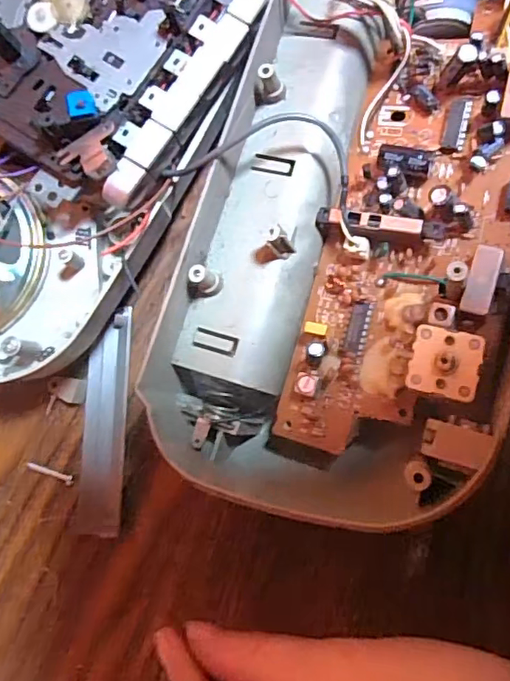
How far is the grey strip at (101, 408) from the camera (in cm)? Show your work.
Edge pixels: (116, 313), (105, 538)
Actual size ≈ 9.2 cm
Size in pixels = √((116 - 105)² + (538 - 313)²) = 225 px
Focal length ≈ 550 px
Distance from the camera = focal length × actual size / size in pixels = 550 × 9.2 / 225 = 22.5 cm
